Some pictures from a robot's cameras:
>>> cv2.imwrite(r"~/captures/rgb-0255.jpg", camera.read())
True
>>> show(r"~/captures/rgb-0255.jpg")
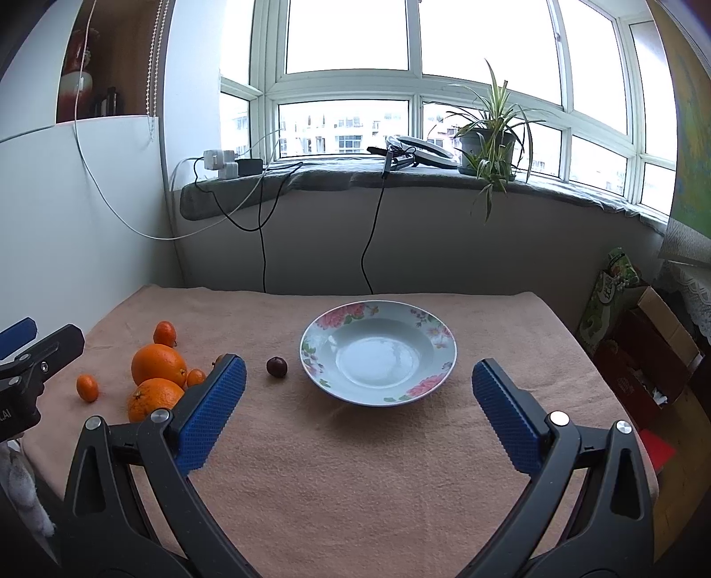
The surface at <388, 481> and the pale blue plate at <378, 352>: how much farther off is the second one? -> 149 mm farther.
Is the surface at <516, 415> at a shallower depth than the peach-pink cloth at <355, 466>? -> yes
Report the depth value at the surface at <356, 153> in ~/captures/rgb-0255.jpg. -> 1243 mm, roughly.
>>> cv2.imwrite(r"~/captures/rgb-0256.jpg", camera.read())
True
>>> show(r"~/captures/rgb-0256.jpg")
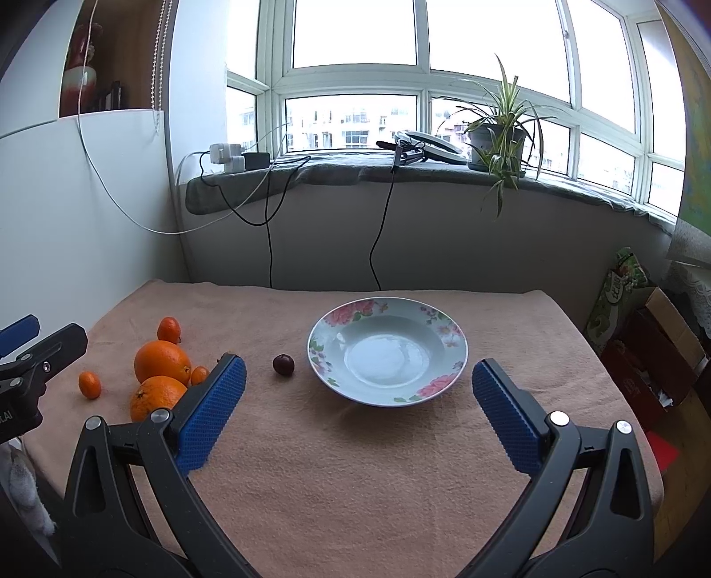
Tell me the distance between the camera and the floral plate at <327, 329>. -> The floral plate at <327, 329> sits about 328 mm away.
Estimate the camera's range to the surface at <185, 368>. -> It's 254 mm away.
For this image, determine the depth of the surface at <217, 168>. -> Somewhere near 599 mm.
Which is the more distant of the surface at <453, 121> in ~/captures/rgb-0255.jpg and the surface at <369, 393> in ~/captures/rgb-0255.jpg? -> The surface at <453, 121> in ~/captures/rgb-0255.jpg is deeper.
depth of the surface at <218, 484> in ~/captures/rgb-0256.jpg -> Its depth is about 163 mm.
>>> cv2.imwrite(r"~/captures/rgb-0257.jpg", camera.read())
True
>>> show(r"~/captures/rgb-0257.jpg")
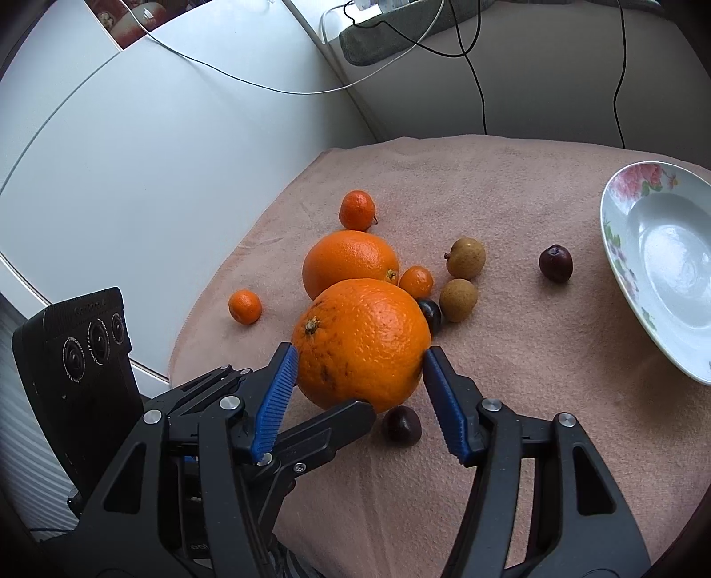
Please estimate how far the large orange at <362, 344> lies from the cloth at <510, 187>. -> Straight line: 204 mm.
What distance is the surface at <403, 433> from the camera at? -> Roughly 129 mm.
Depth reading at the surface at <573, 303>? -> It's 134 mm away.
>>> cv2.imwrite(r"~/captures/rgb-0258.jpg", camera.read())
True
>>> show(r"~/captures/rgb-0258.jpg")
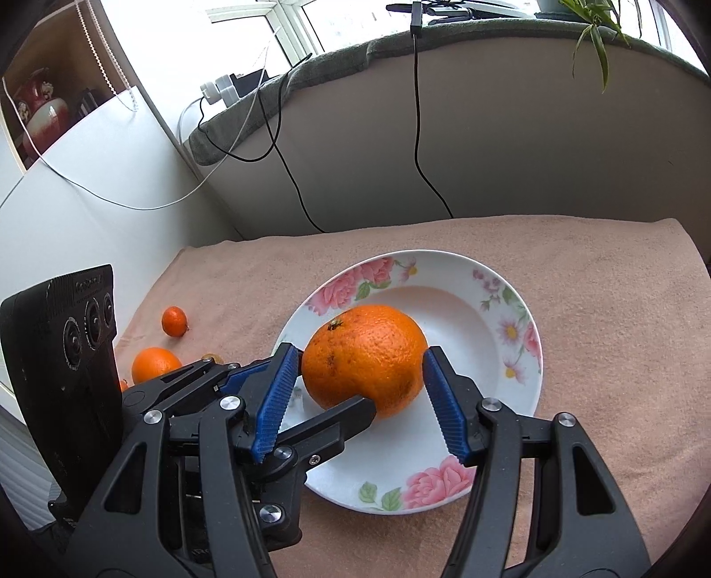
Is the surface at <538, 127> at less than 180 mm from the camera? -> no
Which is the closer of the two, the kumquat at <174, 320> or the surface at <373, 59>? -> The surface at <373, 59> is nearer the lens.
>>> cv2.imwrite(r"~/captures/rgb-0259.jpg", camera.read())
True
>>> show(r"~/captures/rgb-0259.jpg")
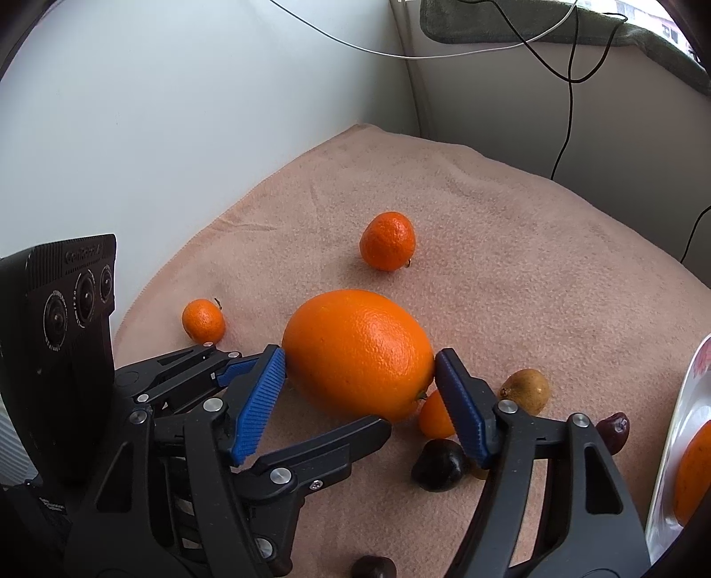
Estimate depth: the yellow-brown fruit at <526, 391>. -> The yellow-brown fruit at <526, 391> sits about 103 mm away.
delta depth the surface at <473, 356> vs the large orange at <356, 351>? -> My estimate is 39 mm.
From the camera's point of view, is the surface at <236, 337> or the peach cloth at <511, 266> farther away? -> The surface at <236, 337> lies farther out.
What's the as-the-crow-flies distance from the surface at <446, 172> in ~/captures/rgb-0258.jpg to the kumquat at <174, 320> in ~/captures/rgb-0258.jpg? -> Best guess: 424 mm.
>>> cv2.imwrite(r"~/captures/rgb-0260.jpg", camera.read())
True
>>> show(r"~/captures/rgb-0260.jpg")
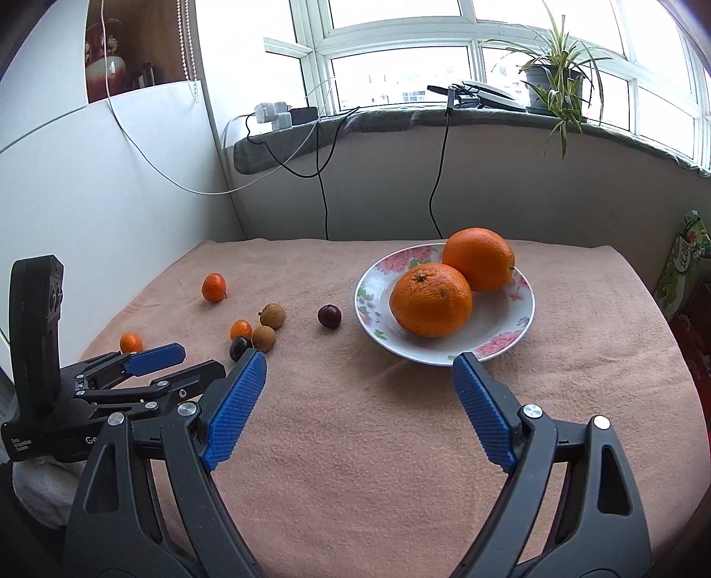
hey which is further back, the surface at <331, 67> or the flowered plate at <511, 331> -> The surface at <331, 67> is farther.
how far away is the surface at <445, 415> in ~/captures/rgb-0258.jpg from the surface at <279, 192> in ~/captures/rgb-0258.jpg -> roughly 481 mm
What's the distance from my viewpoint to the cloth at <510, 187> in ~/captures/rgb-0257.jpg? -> Roughly 211 mm from the viewpoint.
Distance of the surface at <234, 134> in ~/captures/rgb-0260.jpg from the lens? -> It's about 579 mm away.
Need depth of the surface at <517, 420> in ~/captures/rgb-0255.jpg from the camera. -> Its depth is about 66 mm.
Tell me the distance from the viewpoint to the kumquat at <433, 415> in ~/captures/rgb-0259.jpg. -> I'd estimate 115 mm.
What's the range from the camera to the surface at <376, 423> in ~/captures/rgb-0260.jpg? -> 186 mm.
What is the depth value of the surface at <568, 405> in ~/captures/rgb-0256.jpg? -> 215 mm from the camera.
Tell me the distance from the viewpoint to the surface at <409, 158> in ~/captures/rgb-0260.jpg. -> Somewhere near 468 mm.
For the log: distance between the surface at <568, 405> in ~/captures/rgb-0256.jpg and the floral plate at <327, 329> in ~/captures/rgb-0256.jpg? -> About 308 mm, straight-line.
